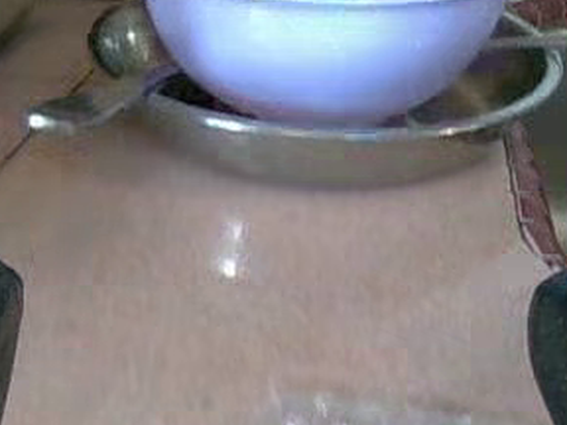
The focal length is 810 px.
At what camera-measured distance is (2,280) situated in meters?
0.089

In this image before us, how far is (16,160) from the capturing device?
0.279 metres

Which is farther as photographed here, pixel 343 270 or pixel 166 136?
pixel 166 136

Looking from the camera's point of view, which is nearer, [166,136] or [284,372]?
[284,372]

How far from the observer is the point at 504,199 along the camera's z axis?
0.273 meters

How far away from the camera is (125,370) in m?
0.194

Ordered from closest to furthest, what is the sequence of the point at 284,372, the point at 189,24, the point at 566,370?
the point at 566,370, the point at 284,372, the point at 189,24

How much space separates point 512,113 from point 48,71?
194 millimetres

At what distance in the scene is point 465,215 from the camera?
10.39 inches

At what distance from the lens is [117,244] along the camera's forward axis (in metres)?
0.240

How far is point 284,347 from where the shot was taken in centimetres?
20.5

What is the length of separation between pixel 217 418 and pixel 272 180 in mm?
107

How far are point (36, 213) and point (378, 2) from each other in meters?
0.126

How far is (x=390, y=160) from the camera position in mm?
267

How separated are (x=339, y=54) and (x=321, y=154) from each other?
32 mm

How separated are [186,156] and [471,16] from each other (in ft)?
0.355

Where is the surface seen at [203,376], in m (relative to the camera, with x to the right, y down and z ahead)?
(-0.020, 0.041, 0.194)

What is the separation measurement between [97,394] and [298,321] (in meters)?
0.057

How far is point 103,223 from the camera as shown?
0.820 feet

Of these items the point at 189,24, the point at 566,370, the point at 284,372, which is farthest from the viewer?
the point at 189,24

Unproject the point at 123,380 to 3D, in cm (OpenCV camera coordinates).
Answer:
(-4.0, 4.2, 19.2)

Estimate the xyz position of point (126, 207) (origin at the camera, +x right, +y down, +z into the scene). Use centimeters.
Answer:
(-5.2, -0.1, 25.9)
